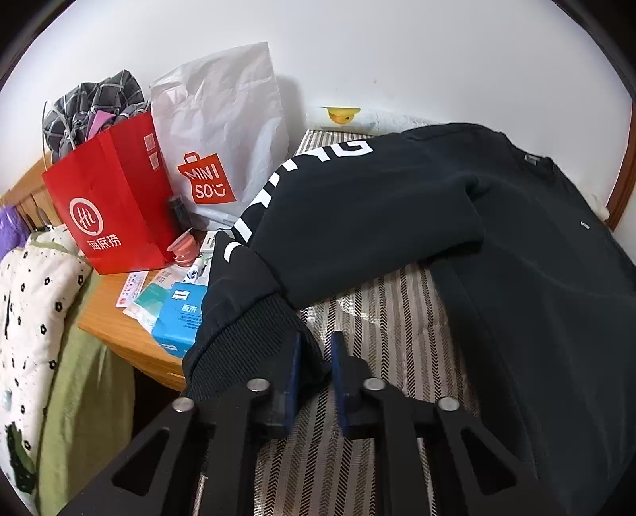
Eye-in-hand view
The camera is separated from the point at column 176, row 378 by 34.2 cm.
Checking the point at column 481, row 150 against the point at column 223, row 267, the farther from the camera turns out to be the point at column 481, row 150.
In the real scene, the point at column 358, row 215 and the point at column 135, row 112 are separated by 37.8 cm, point to point.
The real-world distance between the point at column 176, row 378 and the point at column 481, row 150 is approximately 63.2 cm.
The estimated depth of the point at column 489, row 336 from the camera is 10.9 cm.
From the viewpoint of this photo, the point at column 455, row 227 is 14.7 cm away.
